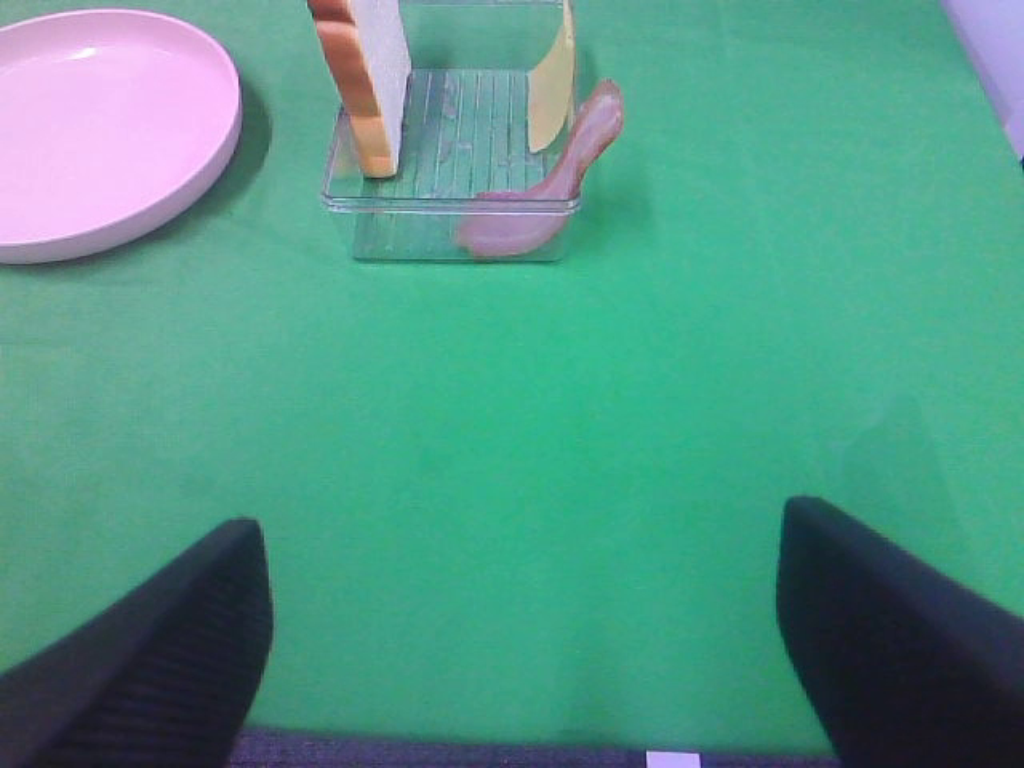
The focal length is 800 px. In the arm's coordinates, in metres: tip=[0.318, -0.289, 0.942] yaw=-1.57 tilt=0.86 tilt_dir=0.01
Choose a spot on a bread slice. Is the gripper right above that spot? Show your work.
Bread slice: pixel (360, 32)
Where the gripper would land: (503, 702)
Offset right in the image ≈ -0.072 m
Offset up in the image ≈ 0.302 m
Image right, in the arm's axes = (cos(yaw), sin(yaw)) = (cos(-1.57), sin(-1.57)) = (0.001, -1.000)
Image up, in the arm's axes = (-sin(yaw), cos(yaw)) = (1.000, 0.001)
Move = offset right × image right + offset up × image up = -0.072 × (0.001, -1.000) + 0.302 × (1.000, 0.001) = (0.302, 0.072) m
New position = tip + move = (0.318, -0.289) + (0.302, 0.072) = (0.620, -0.217) m
Distance to move = √(0.302² + 0.072²) = 0.310 m
Lined up (within 0.02 m)? 0.310 ≥ 0.02, so no
